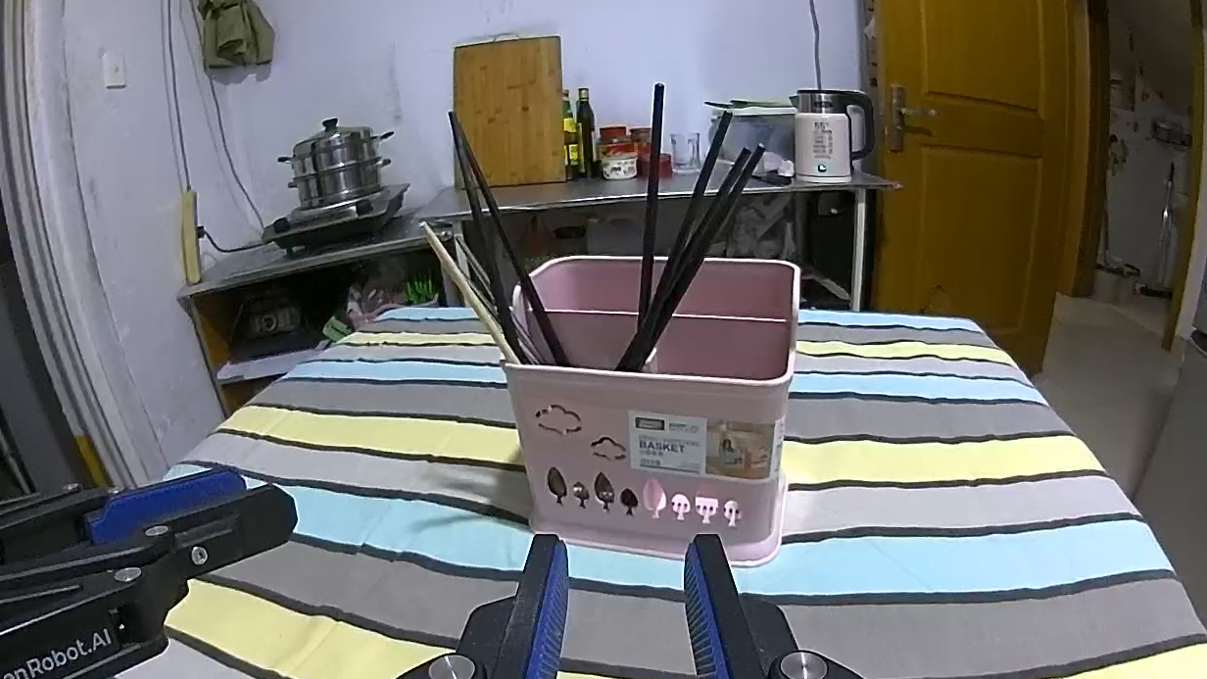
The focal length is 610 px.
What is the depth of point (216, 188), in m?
1.362
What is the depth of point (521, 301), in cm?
32.8
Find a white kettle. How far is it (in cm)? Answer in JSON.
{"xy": [823, 127], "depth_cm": 129.8}
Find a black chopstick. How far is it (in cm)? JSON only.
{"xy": [529, 291], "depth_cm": 32.2}
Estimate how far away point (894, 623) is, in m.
0.260
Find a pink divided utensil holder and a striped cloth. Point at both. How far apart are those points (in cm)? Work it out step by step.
Pink divided utensil holder: pixel (665, 455), depth: about 29.9 cm
Striped cloth: pixel (959, 548), depth: about 29.3 cm
Difference across the image: about 17.6 cm
Depth difference = 29.9 - 29.3 = 0.6 cm
Total distance = sqrt(difference across the image^2 + depth difference^2) = sqrt(17.6^2 + 0.6^2) = 17.6 cm
